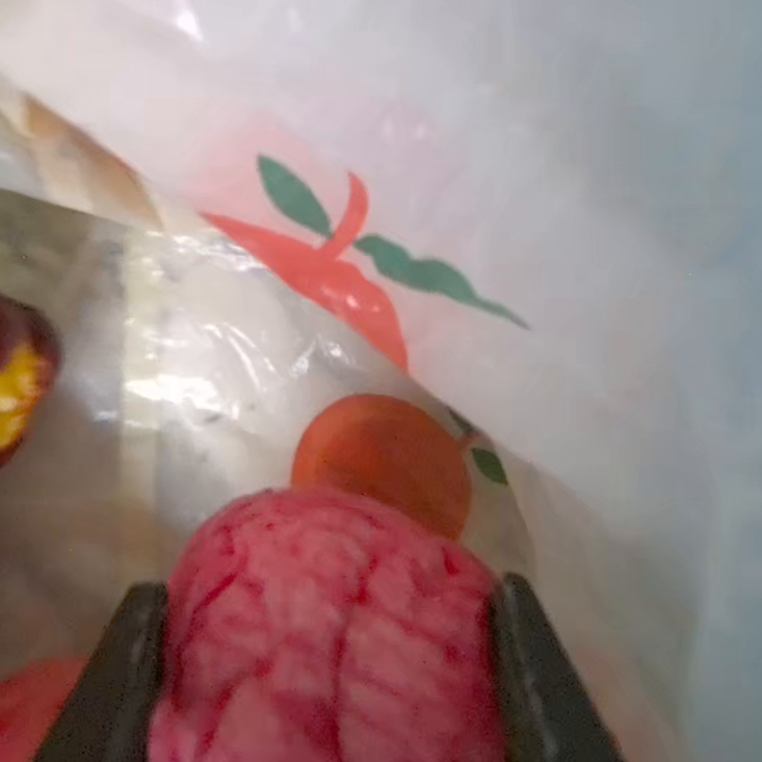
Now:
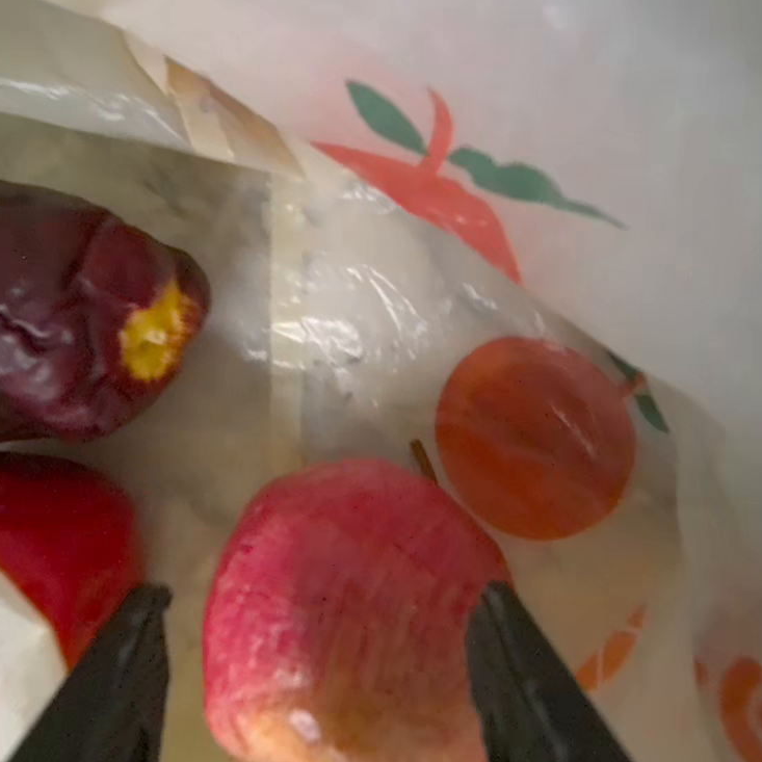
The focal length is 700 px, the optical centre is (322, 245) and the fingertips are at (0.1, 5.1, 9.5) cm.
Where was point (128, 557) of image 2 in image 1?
out of view
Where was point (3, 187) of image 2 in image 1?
out of view
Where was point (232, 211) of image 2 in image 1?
[84, 263]
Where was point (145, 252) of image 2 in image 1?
out of view
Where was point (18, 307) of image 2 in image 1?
out of view
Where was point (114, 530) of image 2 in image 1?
out of view
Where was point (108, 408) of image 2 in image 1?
out of view
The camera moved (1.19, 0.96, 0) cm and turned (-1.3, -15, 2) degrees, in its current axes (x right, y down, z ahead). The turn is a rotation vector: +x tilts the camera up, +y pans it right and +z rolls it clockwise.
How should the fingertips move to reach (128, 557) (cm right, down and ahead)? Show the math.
In image 1: out of view, so can't triangulate
Depth ≈ 15.8 cm
Right of the camera ≈ -4.4 cm
Down from the camera ≈ 6.6 cm
From the fingertips = (right, down, depth) - fingertips = (-4.4, 6.6, 15.8) - (0.1, 5.1, 9.5) = (-4.5, 1.5, 6.3) cm
Between the fingers? no
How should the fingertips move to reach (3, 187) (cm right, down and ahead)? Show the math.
In image 1: out of view, so can't triangulate
Depth ≈ 14.9 cm
Right of the camera = (x - centre x) × depth / focal length = (3 - 322) × 14.9 / 700 = -6.8 cm
Down from the camera = (y - centre y) × depth / focal length = (187 - 245) × 14.9 / 700 = -1.2 cm
From the fingertips = (right, down, depth) - fingertips = (-6.8, -1.2, 14.9) - (0.1, 5.1, 9.5) = (-6.9, -6.3, 5.4) cm
Between the fingers? no
